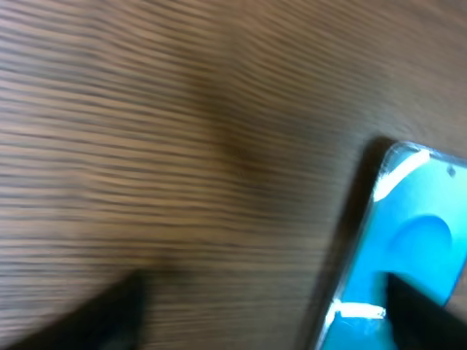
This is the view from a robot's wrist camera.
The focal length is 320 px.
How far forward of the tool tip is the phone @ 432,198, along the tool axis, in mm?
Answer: About 45 mm.
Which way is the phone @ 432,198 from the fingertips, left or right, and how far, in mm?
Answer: Right 69 mm.
